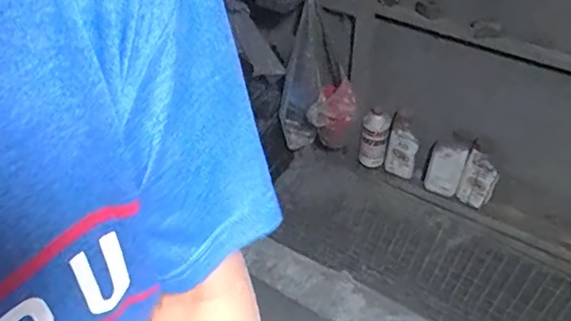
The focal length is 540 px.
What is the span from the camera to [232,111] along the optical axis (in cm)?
28.3

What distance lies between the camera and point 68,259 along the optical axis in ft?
0.768

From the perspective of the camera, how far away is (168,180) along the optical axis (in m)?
0.268

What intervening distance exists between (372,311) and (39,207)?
126.6 centimetres

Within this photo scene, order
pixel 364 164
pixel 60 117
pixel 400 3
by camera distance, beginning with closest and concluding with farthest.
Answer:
pixel 60 117 < pixel 400 3 < pixel 364 164

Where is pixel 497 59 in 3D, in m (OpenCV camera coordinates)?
(0.492, -0.234, 1.252)

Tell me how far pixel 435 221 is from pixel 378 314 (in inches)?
12.81

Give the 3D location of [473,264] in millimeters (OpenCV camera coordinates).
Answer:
(503, 279, 1443)

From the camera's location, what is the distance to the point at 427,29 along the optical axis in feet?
4.245

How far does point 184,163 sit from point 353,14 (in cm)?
115.4

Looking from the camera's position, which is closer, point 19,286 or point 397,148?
point 19,286

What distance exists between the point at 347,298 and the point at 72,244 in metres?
1.248

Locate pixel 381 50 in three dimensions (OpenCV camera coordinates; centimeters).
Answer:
(24.7, -28.3, 139.5)

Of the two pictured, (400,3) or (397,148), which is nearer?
(400,3)

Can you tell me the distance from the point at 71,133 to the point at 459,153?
135.0cm

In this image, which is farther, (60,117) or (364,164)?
(364,164)

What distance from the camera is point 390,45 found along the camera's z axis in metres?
1.373

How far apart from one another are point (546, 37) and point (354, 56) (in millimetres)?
460

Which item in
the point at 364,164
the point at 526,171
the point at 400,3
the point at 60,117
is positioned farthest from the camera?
the point at 364,164

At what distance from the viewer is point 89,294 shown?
256mm

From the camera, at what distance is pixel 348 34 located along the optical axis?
1.385m

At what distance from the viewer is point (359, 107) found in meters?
1.524

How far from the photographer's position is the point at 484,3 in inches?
49.03
